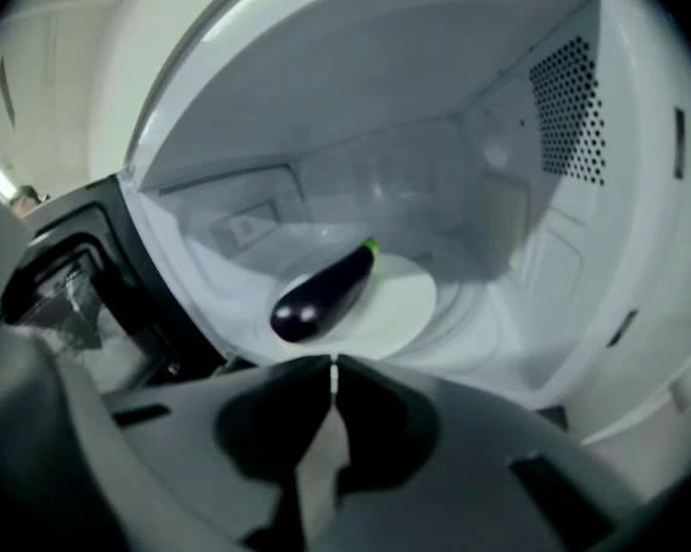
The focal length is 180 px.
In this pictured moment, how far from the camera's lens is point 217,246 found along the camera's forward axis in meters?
0.196

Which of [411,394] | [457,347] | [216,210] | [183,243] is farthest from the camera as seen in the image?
[216,210]

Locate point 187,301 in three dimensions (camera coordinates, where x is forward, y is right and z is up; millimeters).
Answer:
(161, -174, -31)

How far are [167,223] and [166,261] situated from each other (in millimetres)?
39

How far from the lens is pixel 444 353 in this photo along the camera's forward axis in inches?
4.93

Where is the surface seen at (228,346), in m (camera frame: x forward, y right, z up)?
(0.205, -0.151, -0.095)

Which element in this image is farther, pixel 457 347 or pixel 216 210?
pixel 216 210

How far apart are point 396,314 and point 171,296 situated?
0.243 metres

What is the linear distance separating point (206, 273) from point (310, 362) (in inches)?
7.32

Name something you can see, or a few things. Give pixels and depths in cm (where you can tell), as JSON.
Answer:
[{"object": "turntable plate", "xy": [408, 313], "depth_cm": 16.0}, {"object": "eggplant", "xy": [322, 290]}, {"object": "open door", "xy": [72, 277]}, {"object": "microwave", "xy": [549, 141]}]

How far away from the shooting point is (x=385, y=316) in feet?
0.550

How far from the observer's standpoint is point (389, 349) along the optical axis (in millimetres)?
145

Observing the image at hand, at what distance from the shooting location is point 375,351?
148 mm

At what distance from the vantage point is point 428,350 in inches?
5.14

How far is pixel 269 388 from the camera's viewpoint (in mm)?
61

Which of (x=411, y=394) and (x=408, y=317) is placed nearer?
(x=411, y=394)

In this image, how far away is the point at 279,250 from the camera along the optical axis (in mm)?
284

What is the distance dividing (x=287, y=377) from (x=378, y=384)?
39mm
